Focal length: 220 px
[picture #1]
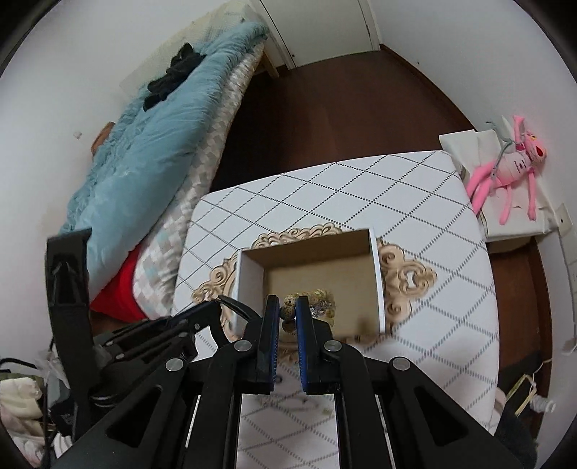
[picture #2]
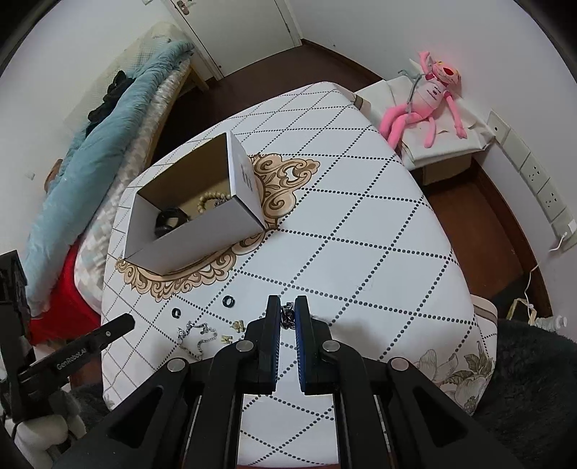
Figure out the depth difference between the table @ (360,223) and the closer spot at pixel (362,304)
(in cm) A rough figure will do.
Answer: roughly 3 centimeters
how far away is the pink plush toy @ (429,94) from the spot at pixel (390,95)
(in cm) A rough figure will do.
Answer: roughly 16 centimeters
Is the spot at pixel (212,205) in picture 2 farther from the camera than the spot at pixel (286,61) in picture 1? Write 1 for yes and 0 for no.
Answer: 0
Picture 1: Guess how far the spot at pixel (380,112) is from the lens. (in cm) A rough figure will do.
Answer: roughly 100 centimeters
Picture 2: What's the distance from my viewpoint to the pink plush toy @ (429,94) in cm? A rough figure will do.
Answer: roughly 46 centimeters
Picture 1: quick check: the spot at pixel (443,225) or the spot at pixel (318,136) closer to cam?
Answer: the spot at pixel (443,225)
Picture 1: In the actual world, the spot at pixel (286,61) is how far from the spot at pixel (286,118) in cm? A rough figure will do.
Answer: roughly 95 centimeters
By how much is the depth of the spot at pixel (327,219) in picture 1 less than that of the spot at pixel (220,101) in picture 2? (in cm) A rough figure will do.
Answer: 105 centimeters
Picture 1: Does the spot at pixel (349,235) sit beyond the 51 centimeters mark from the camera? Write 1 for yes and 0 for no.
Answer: 0
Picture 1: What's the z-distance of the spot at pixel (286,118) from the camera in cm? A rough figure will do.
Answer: roughly 125 centimeters
